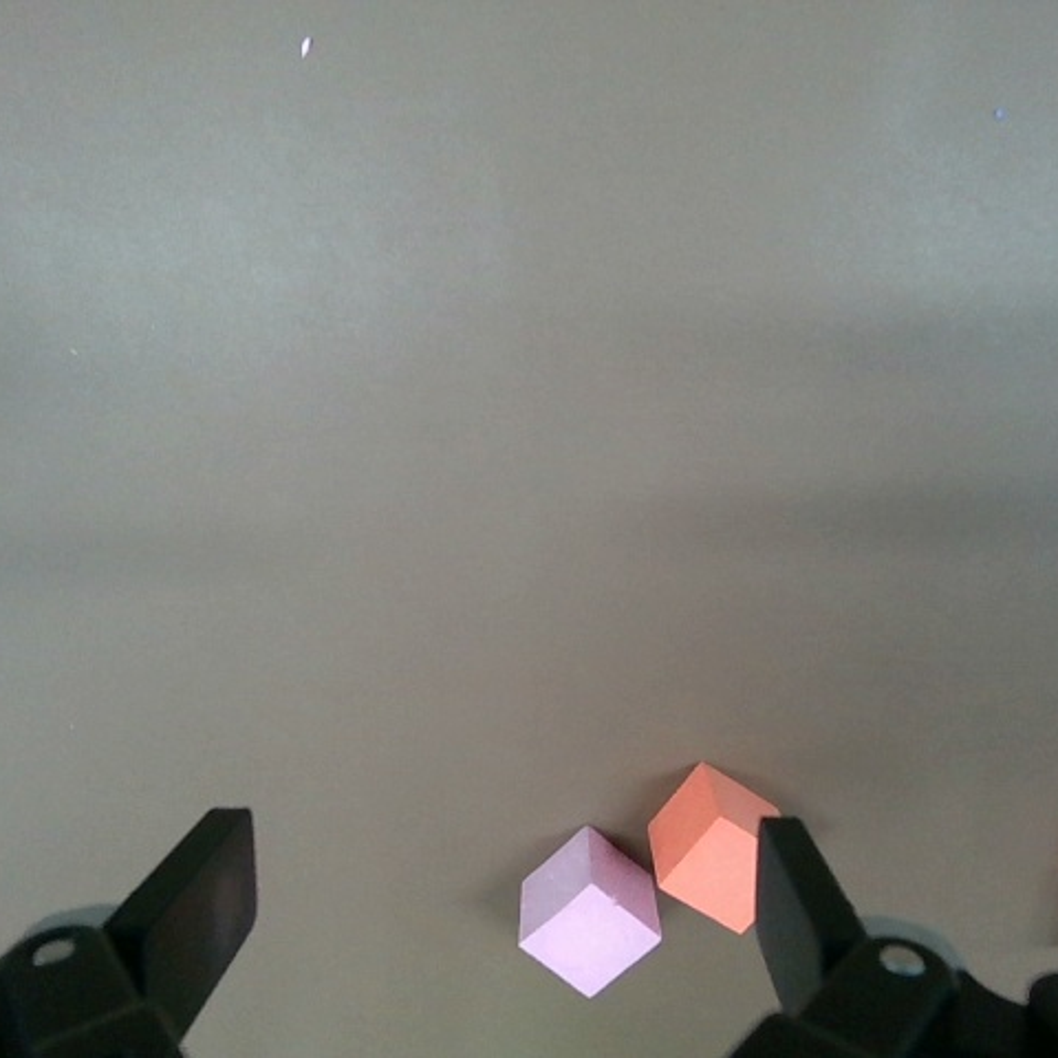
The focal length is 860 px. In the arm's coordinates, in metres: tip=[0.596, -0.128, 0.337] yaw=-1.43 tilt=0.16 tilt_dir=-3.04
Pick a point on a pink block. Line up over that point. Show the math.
Pink block: at (594, 913)
Going straight down, the gripper lands at: (545, 502)
Offset right in the picture ≈ 0.023 m
Offset up in the picture ≈ -0.239 m
Picture right, in the arm's axes = (cos(yaw), sin(yaw)) = (cos(-1.43), sin(-1.43)) = (0.140, -0.990)
Picture up, in the arm's axes = (-sin(yaw), cos(yaw)) = (0.990, 0.140)
Move = offset right × picture right + offset up × picture up = 0.023 × (0.140, -0.990) + (-0.239) × (0.990, 0.140) = (-0.233, -0.056) m
New position = tip + move = (0.596, -0.128) + (-0.233, -0.056) = (0.363, -0.184) m
Distance to move = √((-0.233)² + (-0.056)²) = 0.240 m
Lined up before the move (within 0.02 m)? 0.240 ≥ 0.02, so no
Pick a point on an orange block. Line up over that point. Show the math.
Orange block: at (715, 845)
Going straight down, the gripper lands at: (545, 502)
Offset right in the picture ≈ 0.094 m
Offset up in the picture ≈ -0.193 m
Picture right, in the arm's axes = (cos(yaw), sin(yaw)) = (cos(-1.43), sin(-1.43)) = (0.140, -0.990)
Picture up, in the arm's axes = (-sin(yaw), cos(yaw)) = (0.990, 0.140)
Move = offset right × picture right + offset up × picture up = 0.094 × (0.140, -0.990) + (-0.193) × (0.990, 0.140) = (-0.178, -0.120) m
New position = tip + move = (0.596, -0.128) + (-0.178, -0.120) = (0.418, -0.248) m
Distance to move = √((-0.178)² + (-0.120)²) = 0.215 m
Lined up before the move (within 0.02 m)? 0.215 ≥ 0.02, so no
